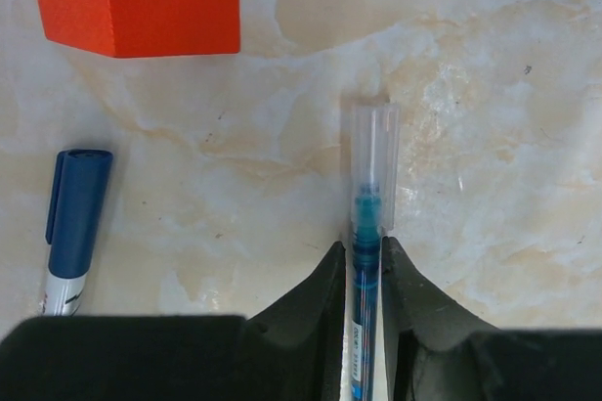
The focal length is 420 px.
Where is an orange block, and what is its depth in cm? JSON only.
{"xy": [126, 7], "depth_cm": 9.0}
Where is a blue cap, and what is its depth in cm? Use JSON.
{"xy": [83, 165], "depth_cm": 11.4}
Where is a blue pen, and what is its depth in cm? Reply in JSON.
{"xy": [374, 126], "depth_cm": 13.4}
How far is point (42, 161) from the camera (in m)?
0.12
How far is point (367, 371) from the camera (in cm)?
16.8
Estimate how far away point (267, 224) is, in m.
0.14
